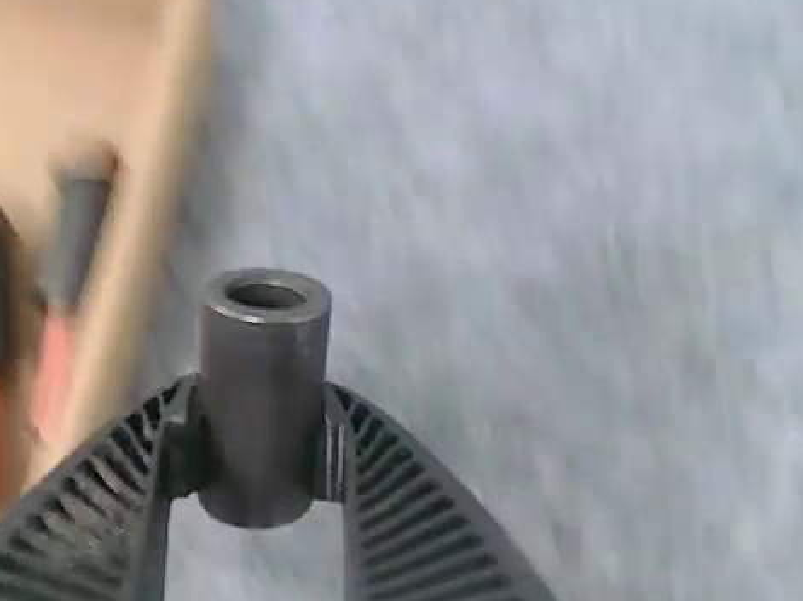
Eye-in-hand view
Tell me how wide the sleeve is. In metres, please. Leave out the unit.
0.018
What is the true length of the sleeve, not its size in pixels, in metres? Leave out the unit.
0.040
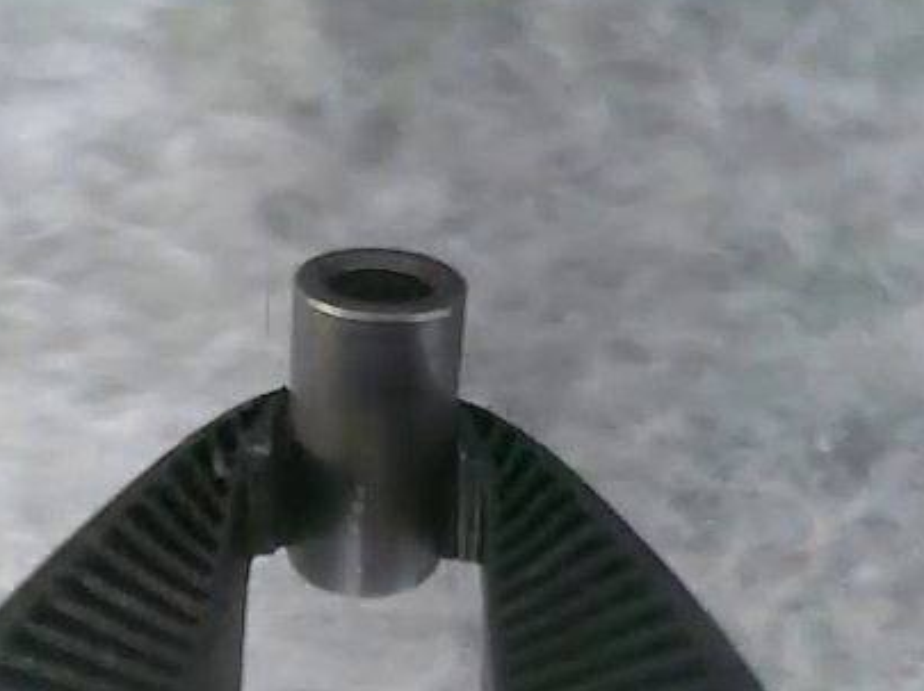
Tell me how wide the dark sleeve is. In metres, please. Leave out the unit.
0.018
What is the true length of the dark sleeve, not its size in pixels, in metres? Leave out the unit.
0.039
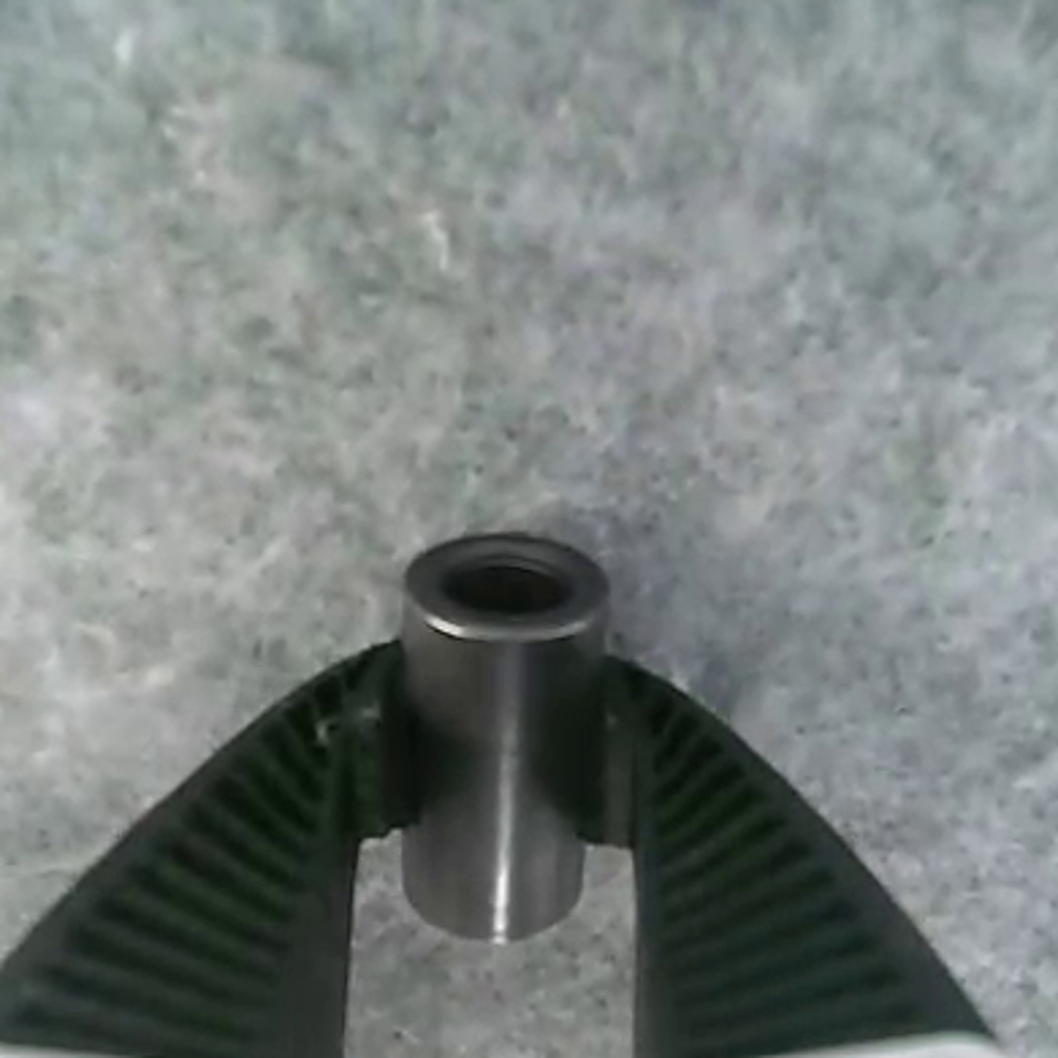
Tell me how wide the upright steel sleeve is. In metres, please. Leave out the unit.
0.016
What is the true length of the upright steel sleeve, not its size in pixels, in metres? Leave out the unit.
0.039
